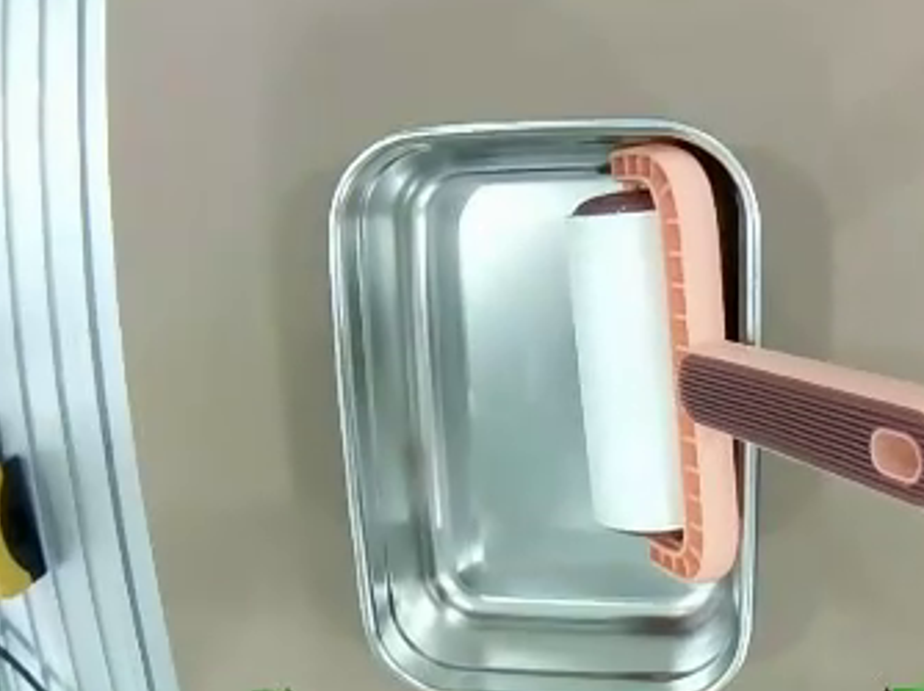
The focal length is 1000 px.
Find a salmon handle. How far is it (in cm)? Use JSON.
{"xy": [834, 421], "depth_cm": 22.0}
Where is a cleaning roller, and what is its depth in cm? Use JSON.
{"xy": [618, 363], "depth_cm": 30.2}
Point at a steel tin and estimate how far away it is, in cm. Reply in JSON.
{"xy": [444, 438], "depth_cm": 35.7}
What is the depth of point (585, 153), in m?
0.31
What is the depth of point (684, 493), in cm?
30.1
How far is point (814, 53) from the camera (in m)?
0.31
